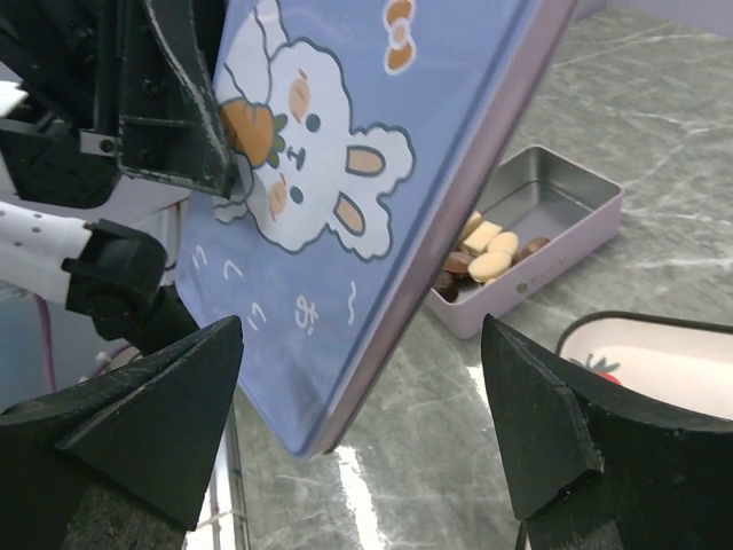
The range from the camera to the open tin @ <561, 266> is 0.400 m.
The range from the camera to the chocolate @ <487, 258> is 0.403 m.
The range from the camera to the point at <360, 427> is 0.373 m.
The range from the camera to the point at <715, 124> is 0.469 m.
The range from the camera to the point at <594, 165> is 0.485 m.
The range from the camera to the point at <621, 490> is 0.063 m.
